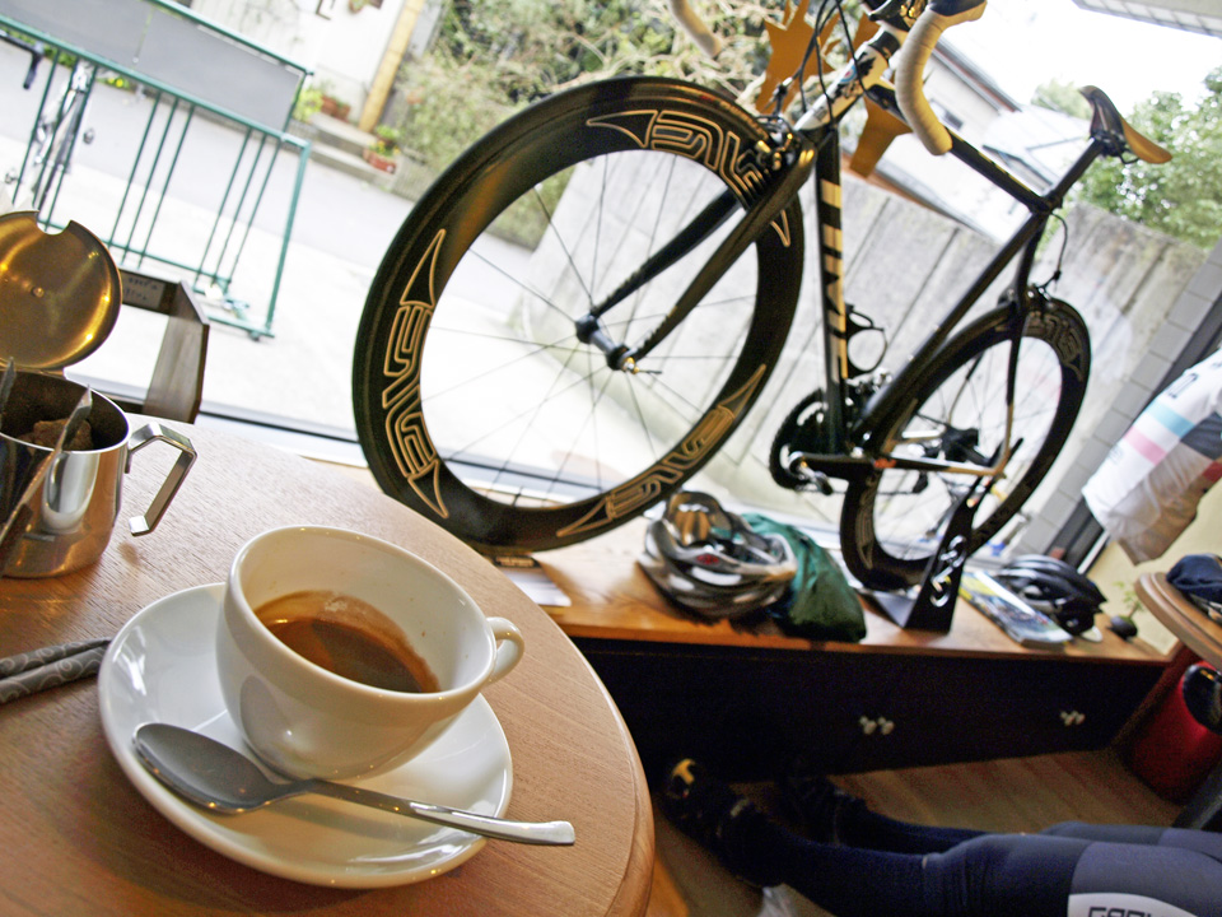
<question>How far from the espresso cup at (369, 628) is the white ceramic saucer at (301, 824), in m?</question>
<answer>0.069 meters</answer>
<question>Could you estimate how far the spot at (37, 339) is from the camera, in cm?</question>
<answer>45.5 centimeters</answer>
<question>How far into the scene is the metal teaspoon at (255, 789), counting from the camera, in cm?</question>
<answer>36.1 centimeters</answer>
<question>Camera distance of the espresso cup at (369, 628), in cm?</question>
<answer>40.4 centimeters</answer>
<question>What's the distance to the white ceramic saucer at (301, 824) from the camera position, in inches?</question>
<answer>14.4 inches</answer>
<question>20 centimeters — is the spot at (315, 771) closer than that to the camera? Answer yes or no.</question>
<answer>no</answer>
